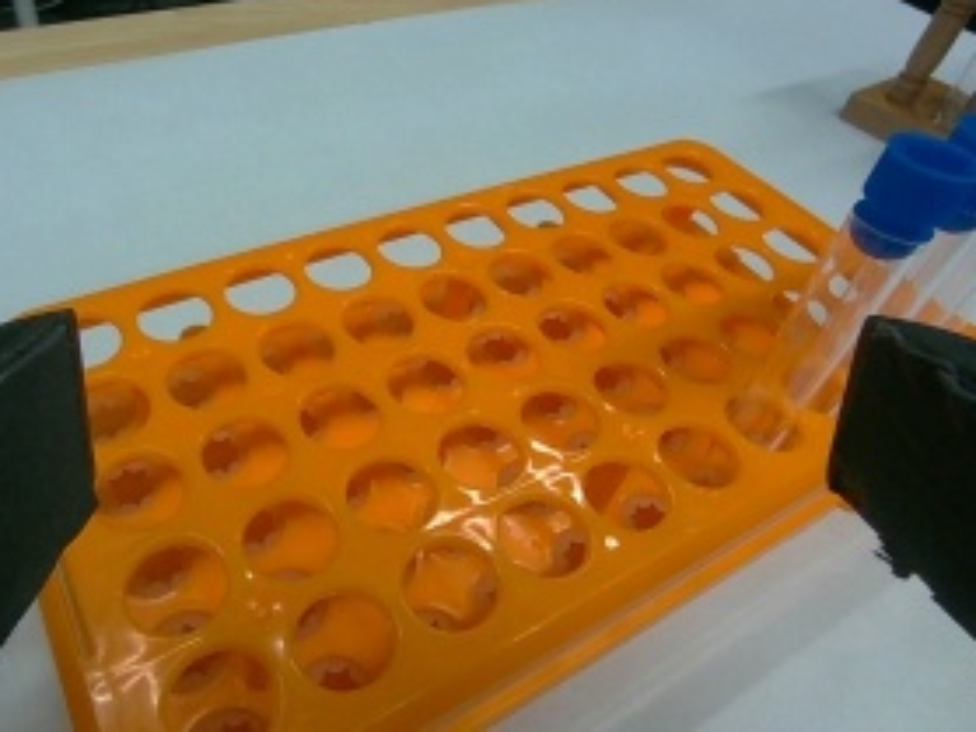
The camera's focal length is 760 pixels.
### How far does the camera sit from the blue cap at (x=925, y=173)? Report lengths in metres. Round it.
About 0.13 m.

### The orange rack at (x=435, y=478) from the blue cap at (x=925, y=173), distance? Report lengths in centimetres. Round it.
About 11 cm.

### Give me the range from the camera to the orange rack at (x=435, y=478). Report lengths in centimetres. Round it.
About 16 cm.

